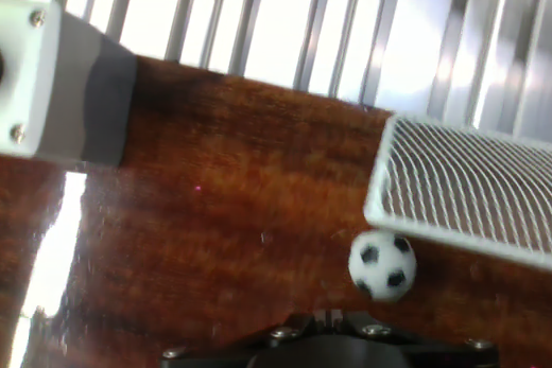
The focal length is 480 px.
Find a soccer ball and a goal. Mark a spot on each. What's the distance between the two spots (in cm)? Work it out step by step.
Soccer ball: at (382, 264), depth ~ 24.1 cm
Goal: at (504, 202), depth ~ 26.4 cm
Gap in the image plane ~ 7.6 cm
Depth gap = 26.4 - 24.1 = 2.3 cm
Distance = sqrt(gap in the image plane**2 + depth gap**2) = sqrt(7.6**2 + 2.3**2) = 7.9 cm
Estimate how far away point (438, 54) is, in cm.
28.0
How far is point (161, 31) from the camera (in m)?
0.293
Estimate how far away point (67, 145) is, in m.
0.236
